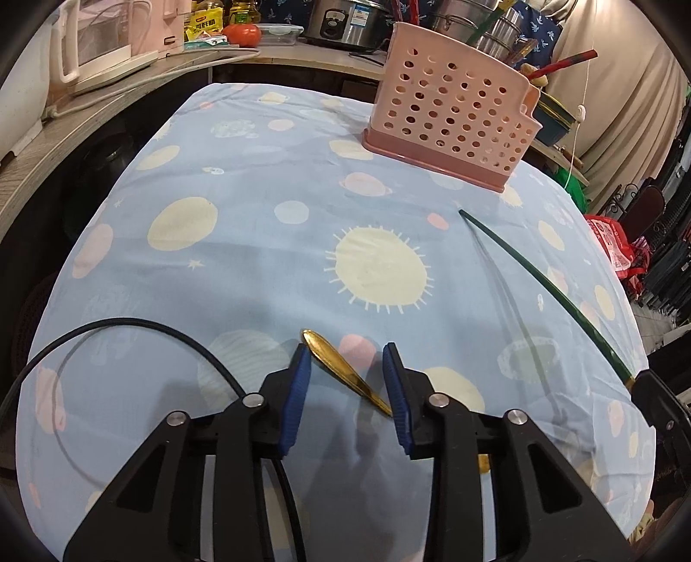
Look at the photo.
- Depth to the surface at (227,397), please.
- 10.4 centimetres
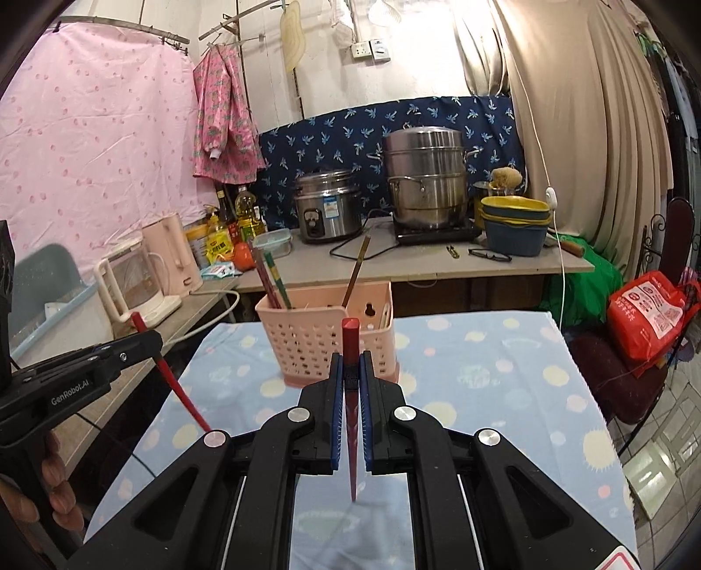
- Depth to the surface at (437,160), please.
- 69.3 centimetres
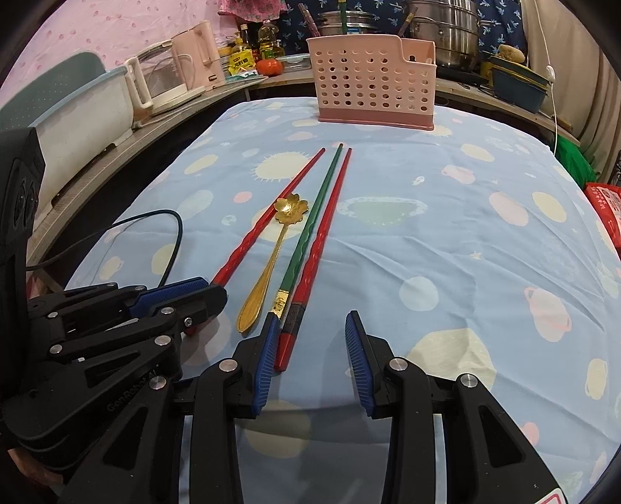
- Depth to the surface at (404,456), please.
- 4.0 centimetres
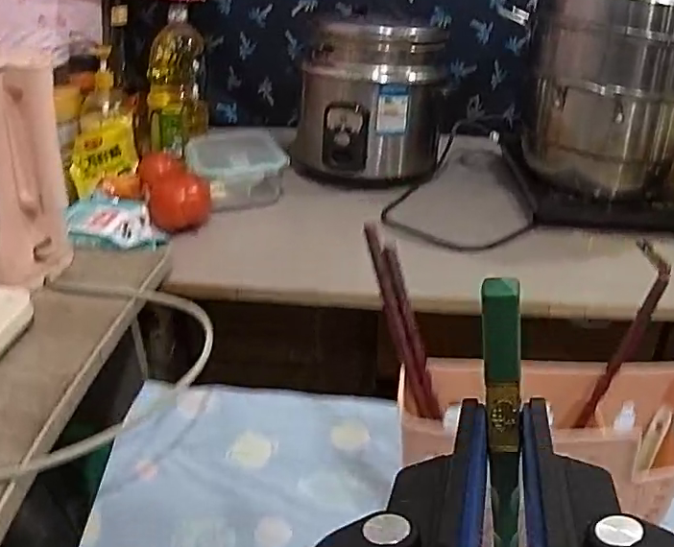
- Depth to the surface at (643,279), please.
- 67.9 centimetres
